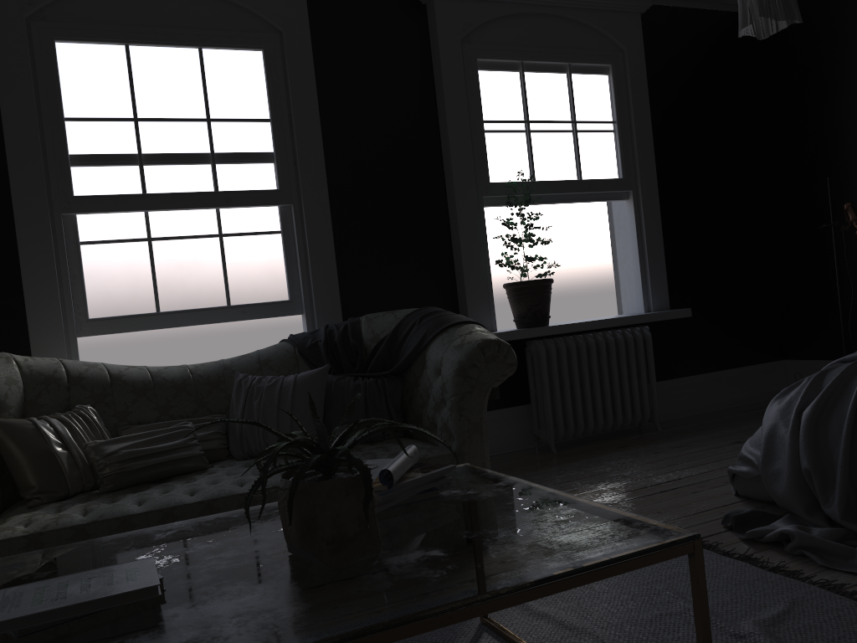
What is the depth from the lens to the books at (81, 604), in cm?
156.9
